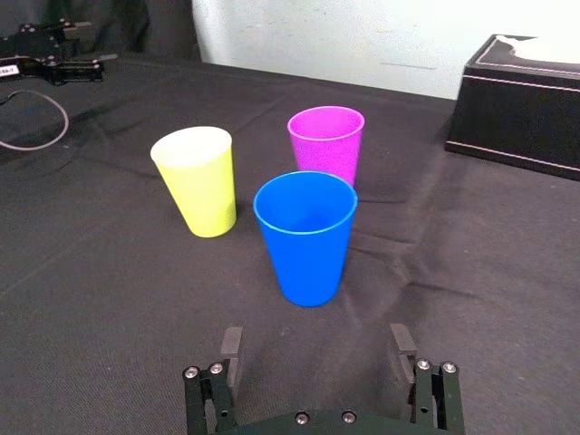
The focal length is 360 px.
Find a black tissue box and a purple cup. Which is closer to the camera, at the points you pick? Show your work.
Black tissue box: at (526, 109), depth ≈ 33.9 cm
Purple cup: at (325, 141), depth ≈ 27.7 cm
Depths: 27.7 < 33.9
Answer: purple cup
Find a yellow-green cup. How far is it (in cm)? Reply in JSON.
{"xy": [198, 192], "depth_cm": 28.1}
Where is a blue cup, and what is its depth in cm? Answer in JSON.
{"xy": [306, 236], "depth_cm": 19.8}
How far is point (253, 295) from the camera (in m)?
0.271
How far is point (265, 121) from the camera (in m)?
0.497
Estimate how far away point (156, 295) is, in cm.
27.6
